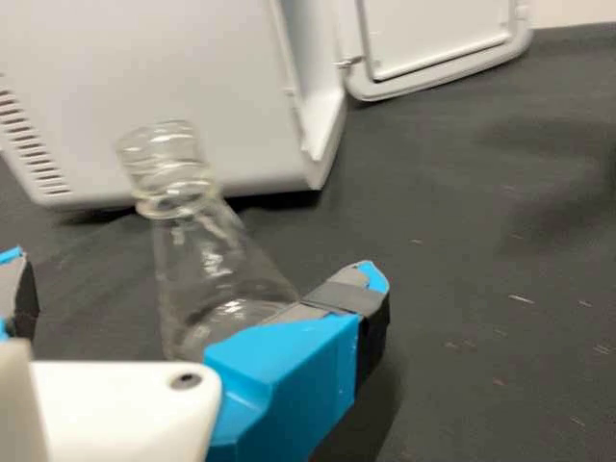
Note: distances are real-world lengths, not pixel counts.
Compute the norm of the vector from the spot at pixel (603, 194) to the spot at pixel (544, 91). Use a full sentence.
The spot at pixel (544, 91) lies at a distance from the spot at pixel (603, 194) of about 0.234 m.
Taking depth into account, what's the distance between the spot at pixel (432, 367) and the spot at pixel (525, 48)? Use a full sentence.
The vector from the spot at pixel (432, 367) to the spot at pixel (525, 48) has a length of 0.592 m.
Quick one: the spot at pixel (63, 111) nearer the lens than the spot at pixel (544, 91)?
yep
